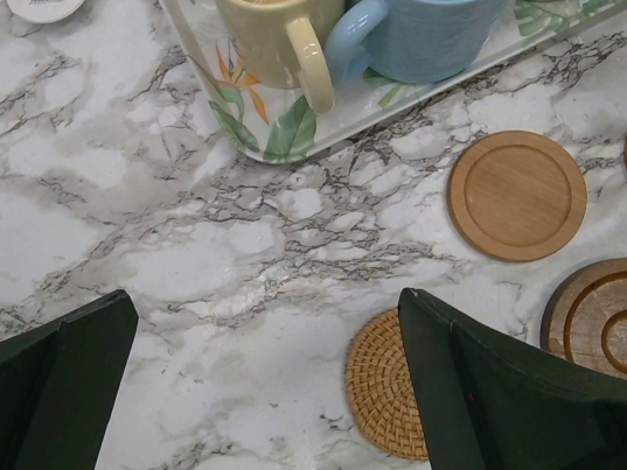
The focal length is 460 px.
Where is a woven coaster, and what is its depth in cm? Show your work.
Pixel: (378, 379)
Opposite edges: (366, 325), (393, 453)
Size in pixels = sqrt((393 - 366)^2 + (453 - 325)^2) = 131 px
True size: about 8.3 cm
Distance = focal length * true size / size in pixels = 460 * 8.3 / 131 = 29.1 cm
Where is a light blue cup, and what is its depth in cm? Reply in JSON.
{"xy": [417, 23], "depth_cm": 25.5}
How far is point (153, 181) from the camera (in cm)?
33.4
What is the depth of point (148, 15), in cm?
35.0
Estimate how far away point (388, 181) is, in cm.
31.9
